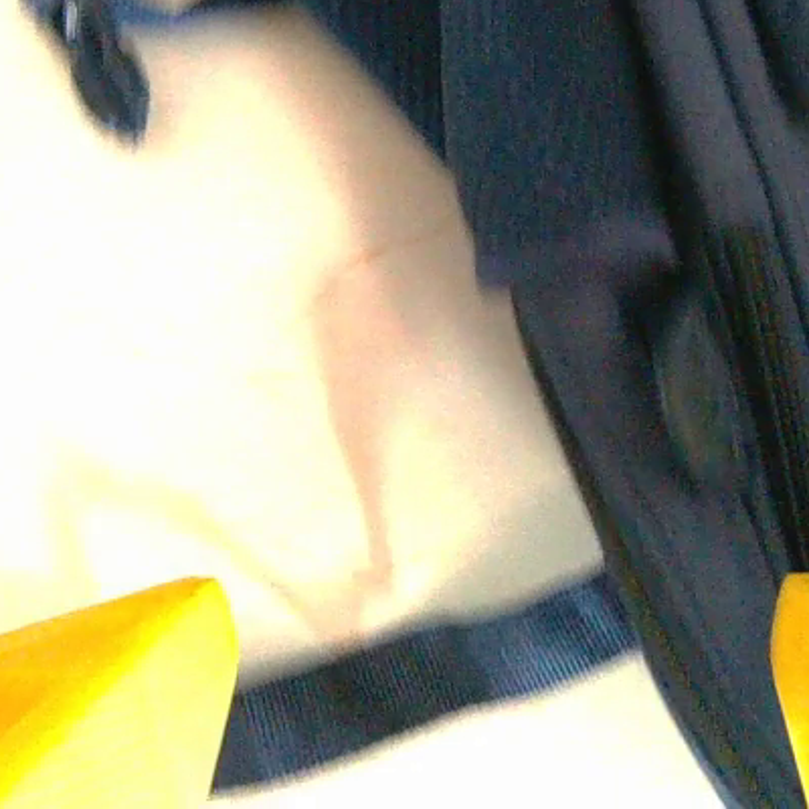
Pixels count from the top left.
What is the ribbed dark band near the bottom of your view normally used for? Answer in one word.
Fastening
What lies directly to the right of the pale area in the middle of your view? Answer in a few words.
dark, folded fabric
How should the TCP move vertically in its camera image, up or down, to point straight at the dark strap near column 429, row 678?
down
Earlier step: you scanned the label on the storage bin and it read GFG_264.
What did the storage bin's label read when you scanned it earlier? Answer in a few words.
It read GFG_264
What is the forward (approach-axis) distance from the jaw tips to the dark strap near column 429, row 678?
6.0 centimetres
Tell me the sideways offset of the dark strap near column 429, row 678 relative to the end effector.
1.7 centimetres left
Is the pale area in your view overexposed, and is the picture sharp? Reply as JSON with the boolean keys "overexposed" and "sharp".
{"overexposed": true, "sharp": false}
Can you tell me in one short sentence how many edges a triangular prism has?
A triangular prism has nine edges.
